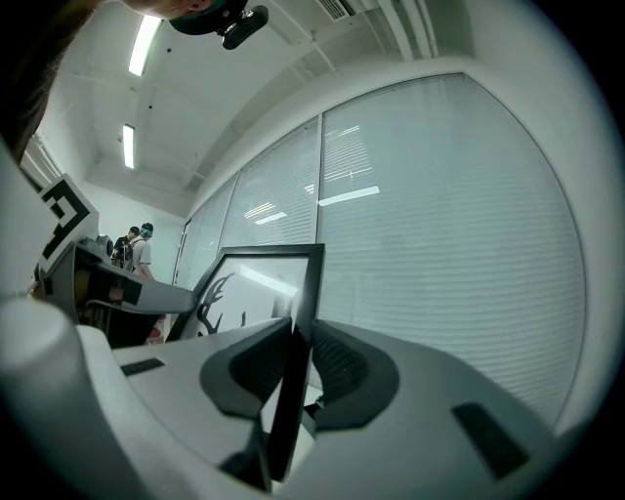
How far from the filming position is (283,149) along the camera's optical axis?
3.528ft

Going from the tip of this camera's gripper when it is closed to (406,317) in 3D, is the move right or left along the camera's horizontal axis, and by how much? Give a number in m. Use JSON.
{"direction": "right", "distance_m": 0.306}

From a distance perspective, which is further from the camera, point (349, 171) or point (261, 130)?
point (261, 130)

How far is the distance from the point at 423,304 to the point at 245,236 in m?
1.054

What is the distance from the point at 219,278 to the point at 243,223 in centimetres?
103.9

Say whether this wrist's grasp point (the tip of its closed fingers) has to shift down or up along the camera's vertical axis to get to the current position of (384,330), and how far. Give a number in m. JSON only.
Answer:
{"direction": "down", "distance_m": 0.205}

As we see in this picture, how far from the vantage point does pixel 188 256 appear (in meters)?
2.045

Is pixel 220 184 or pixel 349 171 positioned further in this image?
pixel 220 184

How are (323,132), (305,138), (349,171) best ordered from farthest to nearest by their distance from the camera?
(305,138), (323,132), (349,171)

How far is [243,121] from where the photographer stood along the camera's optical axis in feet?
5.985

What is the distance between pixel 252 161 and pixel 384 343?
5.733 feet

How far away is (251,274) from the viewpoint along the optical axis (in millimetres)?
148

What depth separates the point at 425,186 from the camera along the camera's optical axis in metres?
0.421

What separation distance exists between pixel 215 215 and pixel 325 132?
1.517 meters

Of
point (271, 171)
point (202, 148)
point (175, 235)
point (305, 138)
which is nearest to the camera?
point (305, 138)

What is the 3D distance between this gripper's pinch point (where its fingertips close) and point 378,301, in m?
0.423

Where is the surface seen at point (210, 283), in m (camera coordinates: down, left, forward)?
(0.041, 0.113, 0.152)

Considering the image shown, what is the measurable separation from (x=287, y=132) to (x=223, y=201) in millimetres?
1060

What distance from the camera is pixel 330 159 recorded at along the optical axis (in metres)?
0.722

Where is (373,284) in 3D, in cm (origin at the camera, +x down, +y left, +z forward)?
(12.0, -21.9, 46.1)

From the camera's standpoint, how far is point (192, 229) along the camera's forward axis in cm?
236.5

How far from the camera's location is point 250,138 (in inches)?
66.38

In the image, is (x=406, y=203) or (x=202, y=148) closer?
(x=406, y=203)

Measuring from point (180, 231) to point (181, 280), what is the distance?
1.781 m

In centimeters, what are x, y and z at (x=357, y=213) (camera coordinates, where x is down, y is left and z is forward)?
(-14.0, -19.8, 55.8)

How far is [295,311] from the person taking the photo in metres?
0.121

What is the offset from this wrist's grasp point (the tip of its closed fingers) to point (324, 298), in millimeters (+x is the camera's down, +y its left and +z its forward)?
(139, -73, 445)
